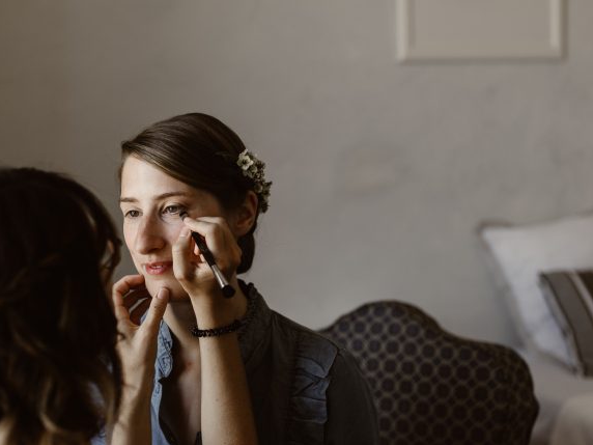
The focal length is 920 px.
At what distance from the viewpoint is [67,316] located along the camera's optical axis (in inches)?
34.7

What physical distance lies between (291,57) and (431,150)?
1.77 feet

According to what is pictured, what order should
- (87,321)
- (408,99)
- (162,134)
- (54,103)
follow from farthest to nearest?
1. (408,99)
2. (54,103)
3. (162,134)
4. (87,321)

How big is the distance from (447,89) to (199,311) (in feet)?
5.97

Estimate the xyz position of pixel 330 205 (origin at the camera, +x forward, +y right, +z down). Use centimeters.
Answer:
(262, 10, -5)

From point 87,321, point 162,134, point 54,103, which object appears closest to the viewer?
point 87,321

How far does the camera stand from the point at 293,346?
1396 mm

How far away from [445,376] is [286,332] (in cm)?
58

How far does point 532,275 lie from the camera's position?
112 inches

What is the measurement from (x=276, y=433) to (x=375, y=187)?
1.44 metres

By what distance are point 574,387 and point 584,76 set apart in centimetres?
106

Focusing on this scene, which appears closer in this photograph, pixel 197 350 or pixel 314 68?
pixel 197 350

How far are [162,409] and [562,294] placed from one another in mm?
1704

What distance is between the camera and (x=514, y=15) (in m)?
2.88

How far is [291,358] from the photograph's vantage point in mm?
1381

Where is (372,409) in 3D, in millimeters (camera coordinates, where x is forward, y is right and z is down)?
(1395, 117, 286)

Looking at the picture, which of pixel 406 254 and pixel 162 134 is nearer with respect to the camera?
pixel 162 134

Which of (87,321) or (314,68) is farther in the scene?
(314,68)

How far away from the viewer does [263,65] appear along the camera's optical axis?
8.22 feet

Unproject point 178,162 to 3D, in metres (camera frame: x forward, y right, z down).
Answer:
(1.32, -0.17, -0.09)

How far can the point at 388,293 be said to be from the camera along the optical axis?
275cm

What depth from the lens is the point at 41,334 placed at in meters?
0.88

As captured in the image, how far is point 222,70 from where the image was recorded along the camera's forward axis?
8.03ft
